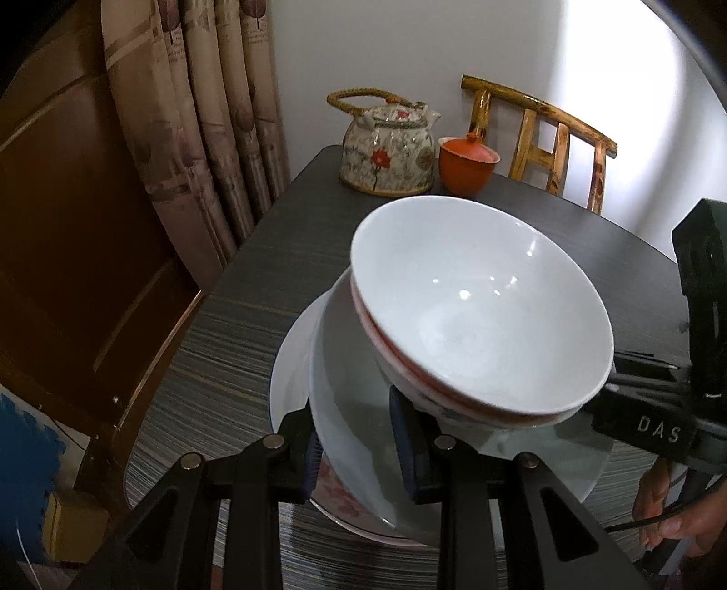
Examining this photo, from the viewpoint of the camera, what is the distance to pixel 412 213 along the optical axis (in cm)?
11.8

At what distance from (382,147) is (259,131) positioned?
52.2cm

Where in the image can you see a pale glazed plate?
(346, 363)

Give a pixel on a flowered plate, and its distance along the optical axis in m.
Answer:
[291,363], 0.142 m

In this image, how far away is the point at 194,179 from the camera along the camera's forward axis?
48.5 cm

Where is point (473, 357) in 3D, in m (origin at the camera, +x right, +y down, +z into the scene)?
(0.053, 0.020, 0.120)

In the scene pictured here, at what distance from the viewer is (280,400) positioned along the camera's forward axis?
0.431 feet

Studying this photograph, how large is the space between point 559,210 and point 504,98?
28.4cm

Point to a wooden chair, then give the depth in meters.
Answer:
[560, 155], 0.414 meters

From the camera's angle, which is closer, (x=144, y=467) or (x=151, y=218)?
(x=144, y=467)

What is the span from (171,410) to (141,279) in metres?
0.646

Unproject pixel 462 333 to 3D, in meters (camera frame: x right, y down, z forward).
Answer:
(0.050, 0.009, 0.127)

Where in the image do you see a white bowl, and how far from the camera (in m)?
(477, 309), 0.131 m

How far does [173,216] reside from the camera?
55.2 centimetres

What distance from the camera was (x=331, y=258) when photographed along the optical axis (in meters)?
0.264

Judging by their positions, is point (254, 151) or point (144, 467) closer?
point (144, 467)

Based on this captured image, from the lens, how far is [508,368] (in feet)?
0.372

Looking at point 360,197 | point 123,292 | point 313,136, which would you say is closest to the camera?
point 360,197

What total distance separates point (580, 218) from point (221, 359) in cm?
56.7

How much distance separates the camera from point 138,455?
0.144 metres

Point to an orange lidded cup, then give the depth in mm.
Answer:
[468, 166], 295 mm

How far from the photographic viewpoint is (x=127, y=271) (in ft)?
1.764

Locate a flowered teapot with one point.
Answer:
(386, 154)
